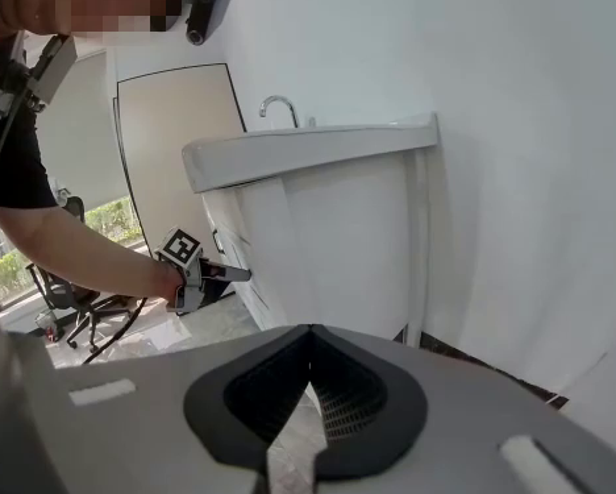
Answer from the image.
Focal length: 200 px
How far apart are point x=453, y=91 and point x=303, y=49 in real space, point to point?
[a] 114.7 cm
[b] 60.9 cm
b
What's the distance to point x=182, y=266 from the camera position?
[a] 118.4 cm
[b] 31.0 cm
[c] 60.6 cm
b
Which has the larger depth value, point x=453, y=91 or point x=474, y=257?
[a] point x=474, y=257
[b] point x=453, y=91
a
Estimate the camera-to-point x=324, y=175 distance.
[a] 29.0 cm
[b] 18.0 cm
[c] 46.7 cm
a
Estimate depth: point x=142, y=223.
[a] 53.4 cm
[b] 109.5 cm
b
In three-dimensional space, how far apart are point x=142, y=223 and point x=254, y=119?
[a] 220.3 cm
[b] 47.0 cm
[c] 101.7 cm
c
